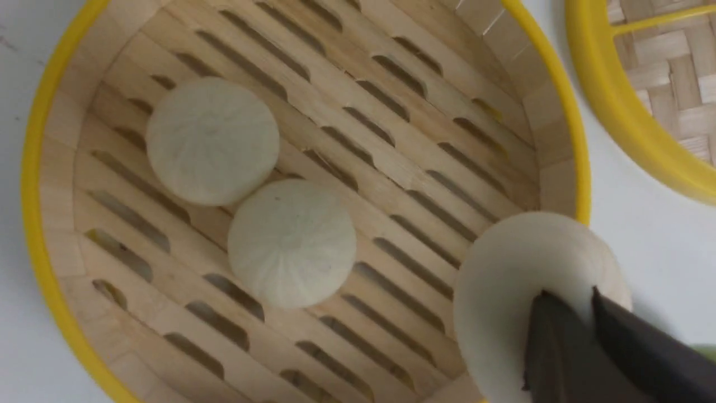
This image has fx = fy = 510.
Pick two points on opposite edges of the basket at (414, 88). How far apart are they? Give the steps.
Real size ~ 21.5 cm
Edge pixels: (23, 201), (588, 201)
Size in the image = 588 - 23 = 565 px
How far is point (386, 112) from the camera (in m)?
0.236
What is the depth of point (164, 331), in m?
0.212
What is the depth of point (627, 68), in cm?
26.6
